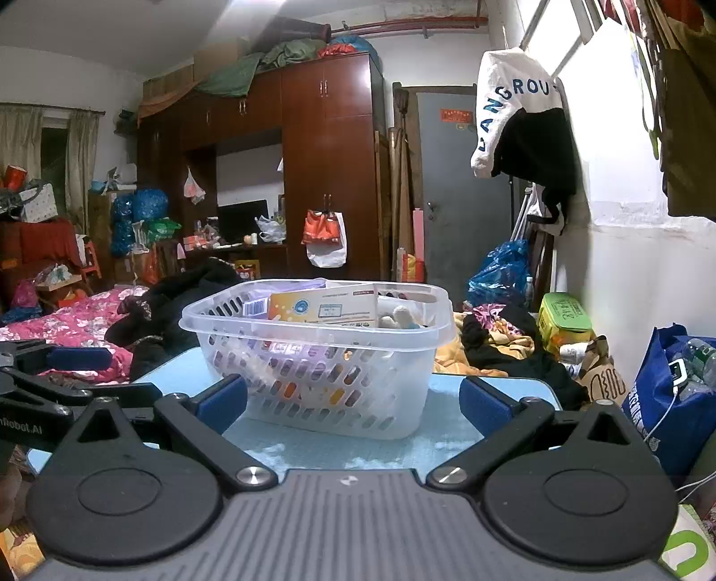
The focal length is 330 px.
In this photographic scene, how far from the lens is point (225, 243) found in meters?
3.018

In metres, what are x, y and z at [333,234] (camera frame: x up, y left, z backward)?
(0.478, 0.157, -2.482)

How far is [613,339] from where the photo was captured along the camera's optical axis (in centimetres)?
81.8

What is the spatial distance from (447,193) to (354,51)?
1.426 meters

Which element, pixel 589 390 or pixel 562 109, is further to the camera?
pixel 562 109

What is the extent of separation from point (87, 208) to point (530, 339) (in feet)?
13.256

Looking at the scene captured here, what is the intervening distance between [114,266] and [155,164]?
3.787ft

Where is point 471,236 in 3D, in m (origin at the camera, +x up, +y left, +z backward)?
(0.511, -0.965, -2.597)

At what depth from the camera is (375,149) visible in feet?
7.721

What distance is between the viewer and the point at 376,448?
306 millimetres

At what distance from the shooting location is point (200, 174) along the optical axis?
3.023m

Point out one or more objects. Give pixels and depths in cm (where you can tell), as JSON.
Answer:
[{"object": "pink floral cover", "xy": [67, 326], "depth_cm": 118.1}, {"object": "table", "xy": [500, 384]}, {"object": "wardrobe", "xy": [331, 157], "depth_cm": 242.0}, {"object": "basket", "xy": [394, 402], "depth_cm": 30.0}, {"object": "green box", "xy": [564, 315], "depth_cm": 102.5}, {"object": "blue bag", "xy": [666, 397]}]

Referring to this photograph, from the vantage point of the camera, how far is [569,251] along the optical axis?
48.16 inches

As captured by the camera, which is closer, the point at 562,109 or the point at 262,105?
the point at 562,109

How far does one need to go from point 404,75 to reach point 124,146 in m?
3.237

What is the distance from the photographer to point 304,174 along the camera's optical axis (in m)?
2.518

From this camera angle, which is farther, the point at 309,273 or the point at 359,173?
the point at 309,273

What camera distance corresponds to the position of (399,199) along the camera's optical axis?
267.5 cm
